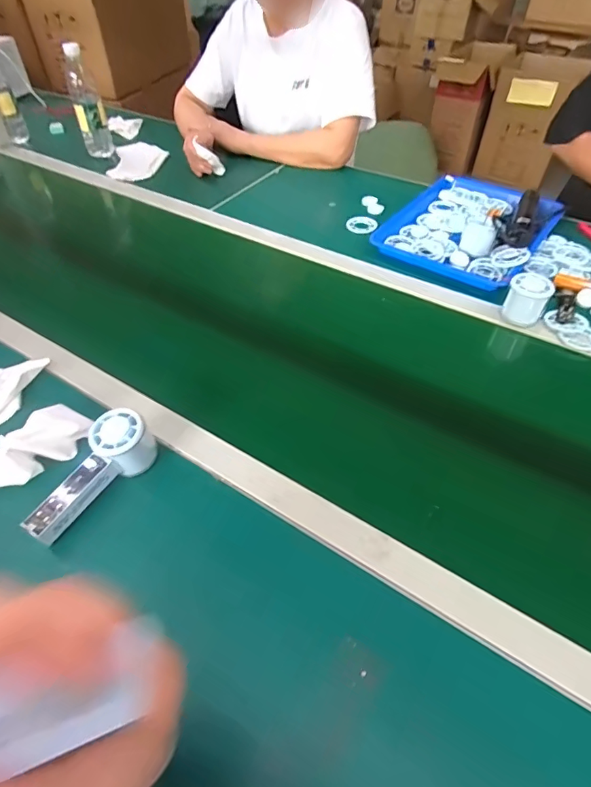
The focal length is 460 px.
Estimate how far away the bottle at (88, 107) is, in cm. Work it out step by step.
Opposite edges: (70, 41), (103, 159)
Real span ≈ 29.8 cm
Apparent span = √((103 − 70)² + (159 − 41)²) = 123 px
Distance from the camera = focal length × real span ÷ apparent span = 460 × 29.8 ÷ 123 = 111.4 cm
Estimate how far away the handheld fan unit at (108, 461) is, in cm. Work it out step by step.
Opposite edges: (21, 525), (147, 427)
Real span ≈ 16.9 cm
Apparent span = √((147 − 21)² + (525 − 427)²) = 160 px
Distance from the camera = focal length × real span ÷ apparent span = 460 × 16.9 ÷ 160 = 48.6 cm
